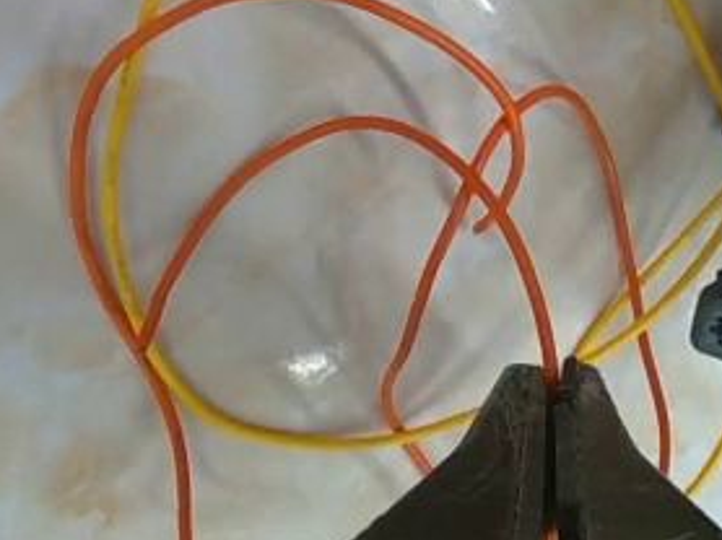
| the spot at (331, 279) depth | 16 cm |
| the spot at (473, 170) distance from the spot at (331, 279) | 3 cm |
| the spot at (403, 68) camera range | 15 cm |
| estimated 3D distance, the spot at (297, 294) to the spot at (22, 286) | 4 cm |
| the spot at (22, 286) observed depth | 15 cm |
| distance from the spot at (606, 84) to the spot at (403, 68) | 3 cm |
| the spot at (318, 380) z-depth | 17 cm |
